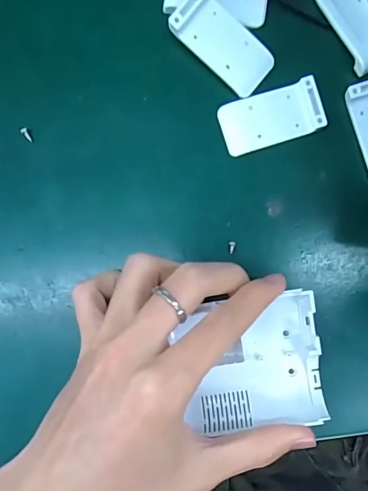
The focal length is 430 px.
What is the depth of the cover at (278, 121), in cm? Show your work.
Opposite edges: (222, 134), (321, 101)
Real span ≈ 5.7 cm
Span in the image = √((321 - 222)² + (134 - 101)²) = 104 px
Depth = focal length · real span / span in the image = 430 · 5.7 / 104 = 23.6 cm
